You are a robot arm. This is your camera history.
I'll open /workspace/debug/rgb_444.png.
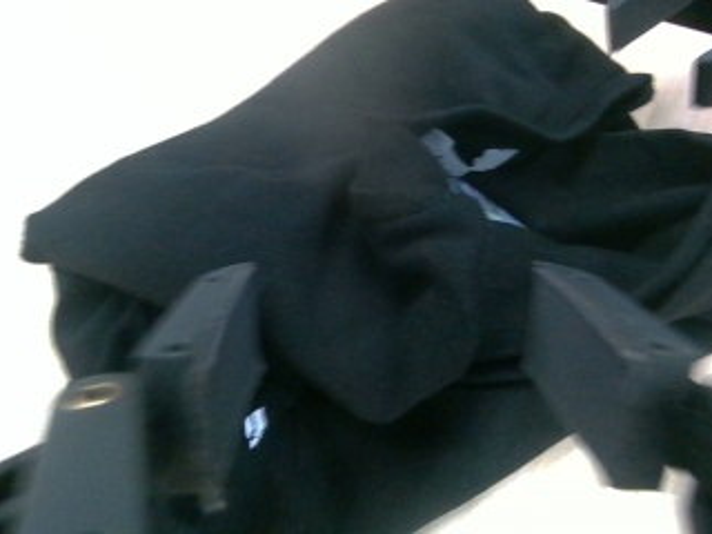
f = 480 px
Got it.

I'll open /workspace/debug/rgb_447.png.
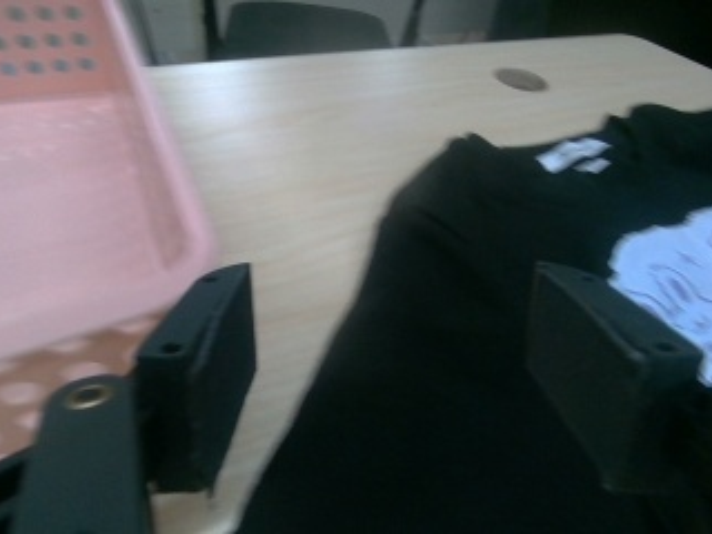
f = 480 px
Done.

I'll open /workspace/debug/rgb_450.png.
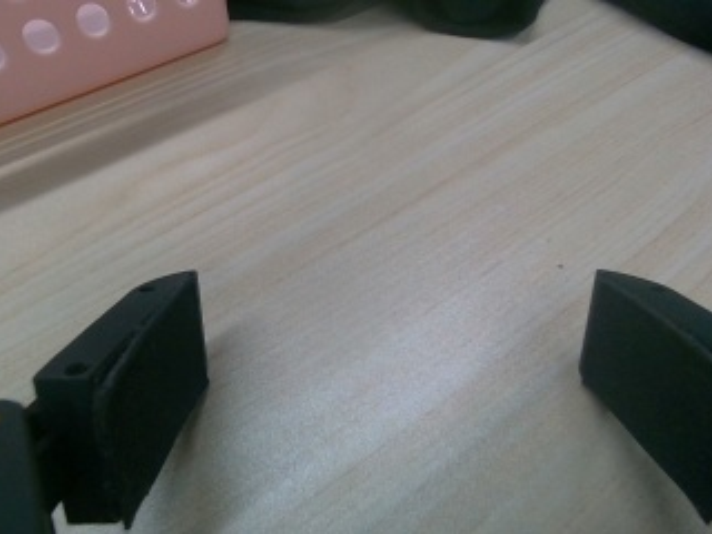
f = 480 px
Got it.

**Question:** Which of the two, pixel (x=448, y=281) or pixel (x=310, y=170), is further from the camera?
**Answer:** pixel (x=310, y=170)

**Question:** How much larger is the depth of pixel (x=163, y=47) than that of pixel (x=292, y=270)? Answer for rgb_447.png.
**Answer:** 42.3 inches

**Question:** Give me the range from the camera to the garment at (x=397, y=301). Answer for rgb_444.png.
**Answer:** 6.2 inches

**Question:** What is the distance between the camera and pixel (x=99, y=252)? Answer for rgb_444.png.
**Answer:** 5.6 inches

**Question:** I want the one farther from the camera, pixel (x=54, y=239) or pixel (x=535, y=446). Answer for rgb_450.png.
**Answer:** pixel (x=54, y=239)

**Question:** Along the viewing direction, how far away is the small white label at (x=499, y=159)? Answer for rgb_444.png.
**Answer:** 8.7 inches

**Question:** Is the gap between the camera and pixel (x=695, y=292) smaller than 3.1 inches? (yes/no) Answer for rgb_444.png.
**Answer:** no

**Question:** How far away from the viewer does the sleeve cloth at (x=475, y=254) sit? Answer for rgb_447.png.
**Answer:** 9.7 inches

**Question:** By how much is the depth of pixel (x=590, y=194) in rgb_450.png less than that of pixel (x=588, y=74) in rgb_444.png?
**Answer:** 4.6 inches

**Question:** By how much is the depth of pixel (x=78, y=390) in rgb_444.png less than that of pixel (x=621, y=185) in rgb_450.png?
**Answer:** 2.7 inches

